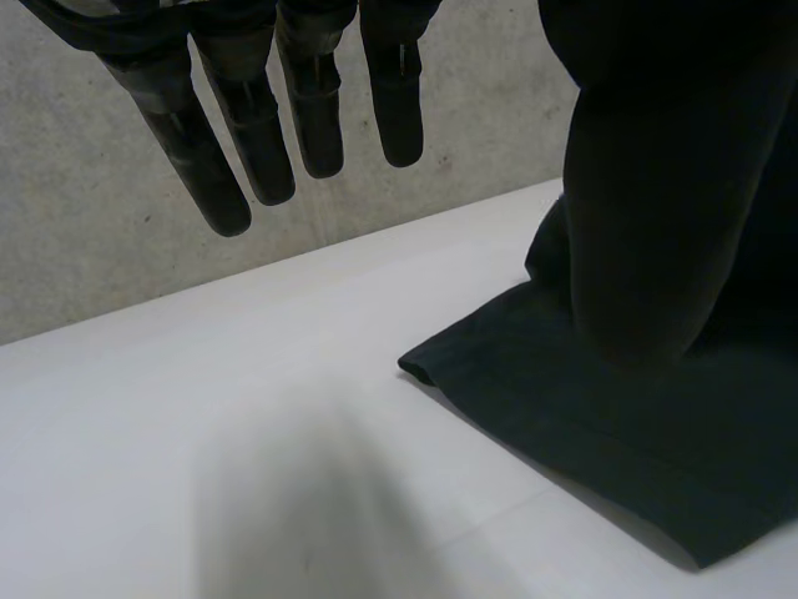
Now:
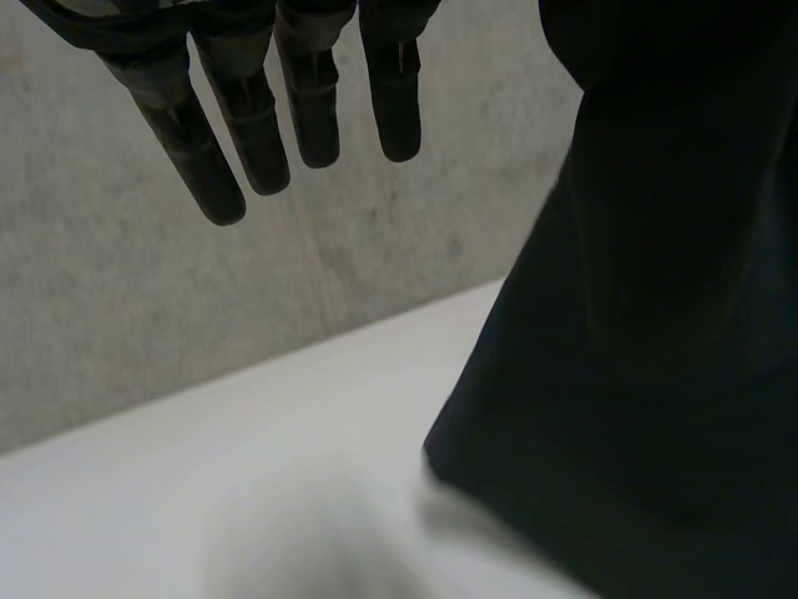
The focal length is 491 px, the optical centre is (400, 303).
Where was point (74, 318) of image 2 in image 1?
[67, 215]
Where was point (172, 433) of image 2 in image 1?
[168, 325]
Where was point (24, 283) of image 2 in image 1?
[15, 177]
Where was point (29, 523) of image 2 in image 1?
[39, 393]
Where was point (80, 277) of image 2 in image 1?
[71, 174]
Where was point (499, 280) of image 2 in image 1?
[488, 199]
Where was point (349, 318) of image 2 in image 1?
[339, 229]
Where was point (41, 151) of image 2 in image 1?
[23, 36]
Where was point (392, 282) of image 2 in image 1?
[381, 195]
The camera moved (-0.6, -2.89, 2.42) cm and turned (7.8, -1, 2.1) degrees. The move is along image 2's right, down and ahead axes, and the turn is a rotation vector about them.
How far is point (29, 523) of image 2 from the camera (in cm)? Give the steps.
Same point in image 1: (39, 393)
Lens distortion: small
Corrected for the turn = (39, 393) rotated by (-7.8, 1, -2.1) degrees = (44, 476)
Parallax in y = 476 − 523 = -47 px
Pixels from centre = 476 − 303 = 173 px
Depth = (focal length × move down − pixels from centre × move ahead) / parallax = (491 × (-2.89) − 173 × 2.42) / (-47) = (-1418.99 − 418.66) / (-47) = -1837.65 / (-47) = 39.1 cm
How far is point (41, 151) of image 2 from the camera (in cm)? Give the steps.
Same point in image 1: (23, 36)
Lens distortion: small
Corrected for the turn = (23, 36) rotated by (-7.8, 1, -2.1) degrees = (50, 132)
Parallax in y = 132 − 151 = -19 px
Pixels from centre = 132 − 303 = -171 px
Depth = (focal length × move down − pixels from centre × move ahead) / parallax = (491 × (-2.89) − (-171) × 2.42) / (-19) = (-1418.99 − (-413.82)) / (-19) = -1005.17 / (-19) = 52.9 cm
